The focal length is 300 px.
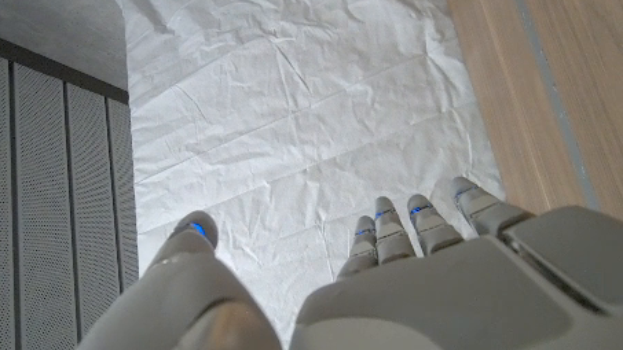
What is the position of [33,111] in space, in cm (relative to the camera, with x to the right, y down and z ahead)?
(-117.6, -24.5, 131.8)

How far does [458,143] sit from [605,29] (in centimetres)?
36.5

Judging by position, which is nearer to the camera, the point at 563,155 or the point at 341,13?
the point at 563,155

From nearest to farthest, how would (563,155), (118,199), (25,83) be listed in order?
(563,155) < (25,83) < (118,199)

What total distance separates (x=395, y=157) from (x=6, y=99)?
1535 millimetres

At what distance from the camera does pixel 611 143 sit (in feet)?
0.72

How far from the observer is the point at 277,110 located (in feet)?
2.27

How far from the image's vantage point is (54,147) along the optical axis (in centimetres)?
135.3

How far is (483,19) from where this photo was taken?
42.1 centimetres

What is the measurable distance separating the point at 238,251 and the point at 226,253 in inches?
1.27

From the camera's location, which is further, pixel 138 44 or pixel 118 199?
pixel 118 199

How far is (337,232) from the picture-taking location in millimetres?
603

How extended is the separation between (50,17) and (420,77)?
1.45 meters

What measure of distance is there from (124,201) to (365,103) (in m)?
1.47

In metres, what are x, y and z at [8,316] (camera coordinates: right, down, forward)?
(-1.047, 0.452, 1.061)

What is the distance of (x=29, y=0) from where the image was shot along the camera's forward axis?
3.786 ft

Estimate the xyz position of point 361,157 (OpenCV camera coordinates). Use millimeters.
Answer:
(100, -32, 611)

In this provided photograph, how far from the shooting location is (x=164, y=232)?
2.468 ft

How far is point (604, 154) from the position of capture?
230 millimetres

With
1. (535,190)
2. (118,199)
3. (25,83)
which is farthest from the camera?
(118,199)

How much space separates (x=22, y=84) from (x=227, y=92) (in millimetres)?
1160

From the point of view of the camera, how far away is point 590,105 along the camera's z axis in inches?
9.18

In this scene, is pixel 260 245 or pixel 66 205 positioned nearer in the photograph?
pixel 260 245
